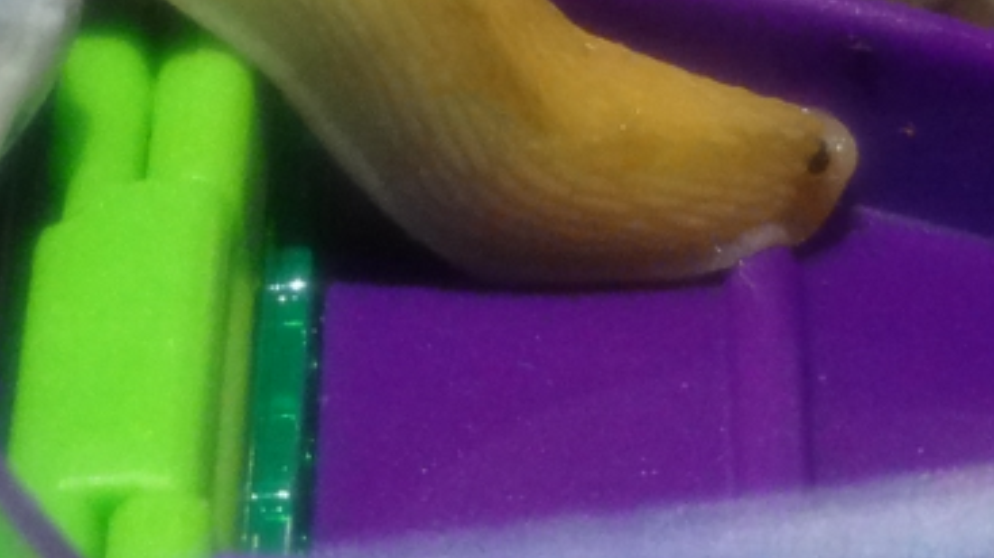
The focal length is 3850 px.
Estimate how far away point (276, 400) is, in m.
0.249
